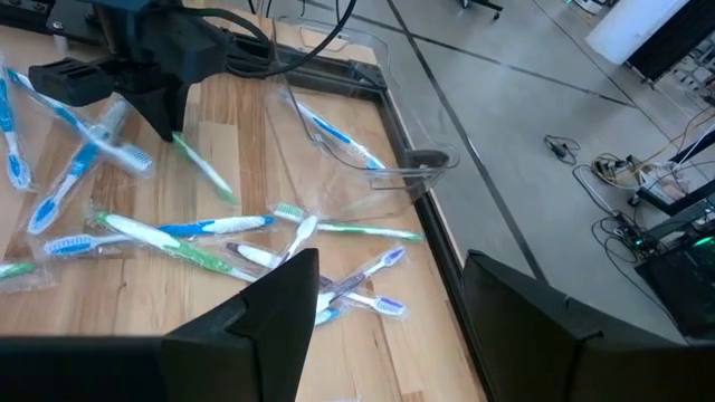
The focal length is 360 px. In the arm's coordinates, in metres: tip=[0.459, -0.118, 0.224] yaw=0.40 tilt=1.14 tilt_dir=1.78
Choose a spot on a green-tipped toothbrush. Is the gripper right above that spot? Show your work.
Green-tipped toothbrush: pixel (225, 190)
Spot straight below the gripper: below the picture
Gap right in the picture ~ -0.069 m
Gap up in the picture ~ 0.206 m
Picture right, in the arm's axes = (cos(yaw), sin(yaw)) = (cos(0.40), sin(0.40)) = (0.921, 0.389)
Picture up, in the arm's axes = (-sin(yaw), cos(yaw)) = (-0.389, 0.921)
Move = gap right * picture right + gap up * picture up = -0.069 * (0.921, 0.389) + 0.206 * (-0.389, 0.921) = (-0.144, 0.163) m
Goal = tip + move = (0.459, -0.118) + (-0.144, 0.163) = (0.315, 0.045) m
Distance to move = sqrt((-0.144)**2 + 0.163**2) = 0.217 m
Lined up (within 0.02 m)? 0.217 >= 0.02, so no
